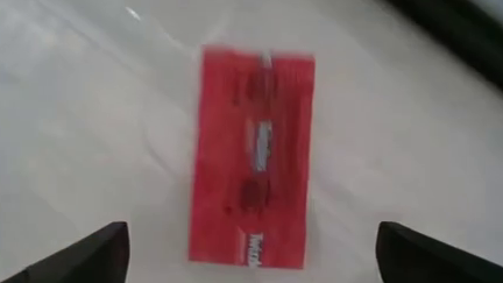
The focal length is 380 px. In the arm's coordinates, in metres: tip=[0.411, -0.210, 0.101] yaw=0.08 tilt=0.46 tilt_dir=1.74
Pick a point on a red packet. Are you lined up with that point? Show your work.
Red packet: pixel (249, 207)
Going straight down, the gripper lands at: (251, 232)
Gap right in the image ≈ -0.001 m
Gap up in the image ≈ 0.013 m
Image right, in the arm's axes = (cos(yaw), sin(yaw)) = (cos(0.08), sin(0.08)) = (0.997, 0.080)
Image up, in the arm's axes = (-sin(yaw), cos(yaw)) = (-0.080, 0.997)
Move = gap right × image right + gap up × image up = -0.001 × (0.997, 0.080) + 0.013 × (-0.080, 0.997) = (-0.002, 0.013) m
Goal = tip + move = (0.411, -0.210) + (-0.002, 0.013) = (0.409, -0.197) m
Length of the move = √((-0.002)² + 0.013²) = 0.013 m
Lined up (within 0.02 m)? 0.013 < 0.02, so yes
